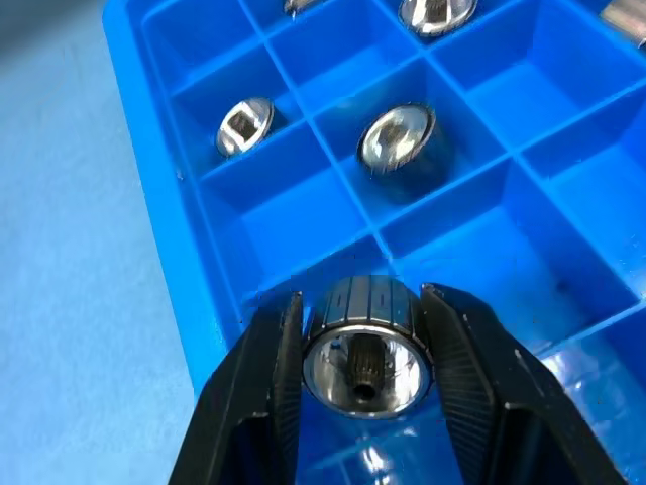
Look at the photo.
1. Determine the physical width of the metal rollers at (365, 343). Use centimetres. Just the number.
2.8
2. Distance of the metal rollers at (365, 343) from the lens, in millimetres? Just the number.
96
